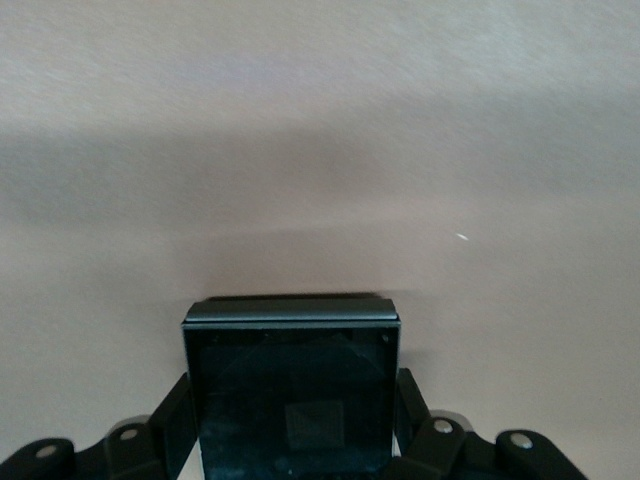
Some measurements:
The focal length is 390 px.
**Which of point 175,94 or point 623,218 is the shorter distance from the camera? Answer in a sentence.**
Point 175,94 is the nearer one.

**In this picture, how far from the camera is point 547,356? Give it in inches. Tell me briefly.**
Maybe 6.2 inches.

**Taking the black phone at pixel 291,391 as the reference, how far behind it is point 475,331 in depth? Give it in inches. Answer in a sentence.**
Point 475,331 sits 0.8 inches further back.

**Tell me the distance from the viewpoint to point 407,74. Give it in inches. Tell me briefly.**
Around 4.7 inches.

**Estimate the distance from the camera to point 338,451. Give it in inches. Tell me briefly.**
About 5.4 inches.

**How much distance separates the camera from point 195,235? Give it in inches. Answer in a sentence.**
It's roughly 5.2 inches from the lens.

